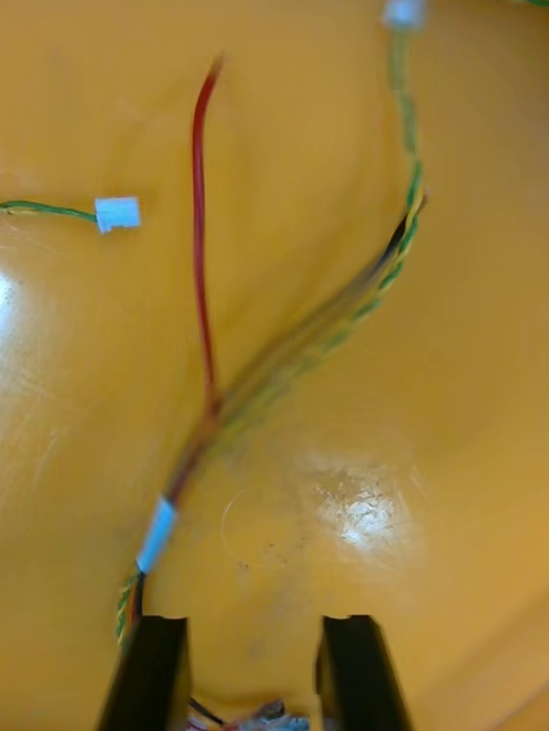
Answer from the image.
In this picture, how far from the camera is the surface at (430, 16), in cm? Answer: About 9.7 cm
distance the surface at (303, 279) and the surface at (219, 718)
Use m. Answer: About 0.153 m
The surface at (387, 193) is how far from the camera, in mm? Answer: About 109 mm
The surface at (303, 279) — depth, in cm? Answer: About 11.4 cm
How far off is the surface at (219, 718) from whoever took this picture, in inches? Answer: About 6.7 in
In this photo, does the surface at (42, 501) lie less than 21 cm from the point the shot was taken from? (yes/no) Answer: Yes
